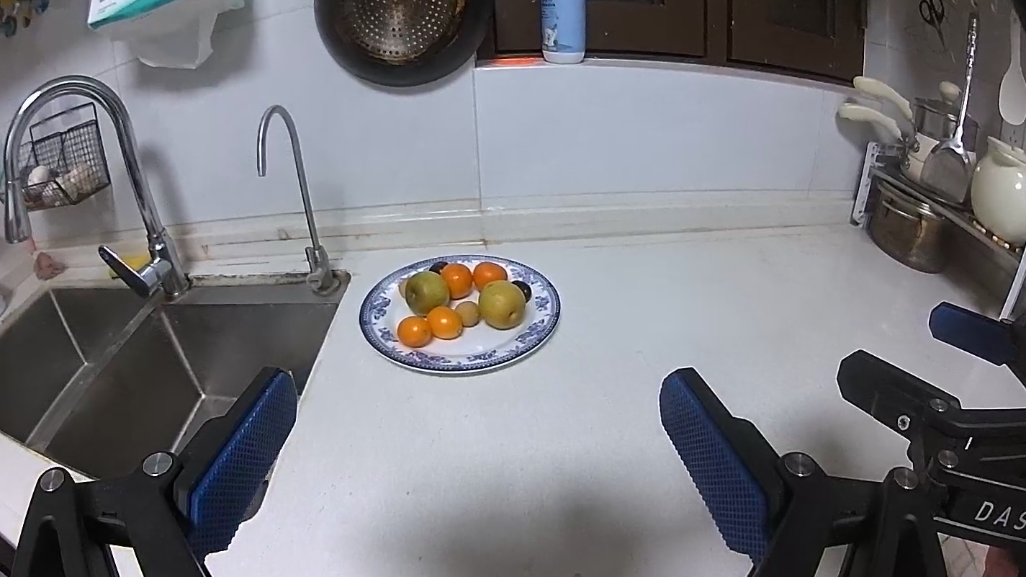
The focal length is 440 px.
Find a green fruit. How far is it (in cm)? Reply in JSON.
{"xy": [501, 300], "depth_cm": 44.1}
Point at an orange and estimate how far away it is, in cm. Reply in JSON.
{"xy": [445, 323], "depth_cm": 43.8}
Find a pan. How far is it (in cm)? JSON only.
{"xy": [417, 20], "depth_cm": 47.4}
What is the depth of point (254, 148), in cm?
58.4
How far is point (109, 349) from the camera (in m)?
0.45
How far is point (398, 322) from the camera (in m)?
0.47
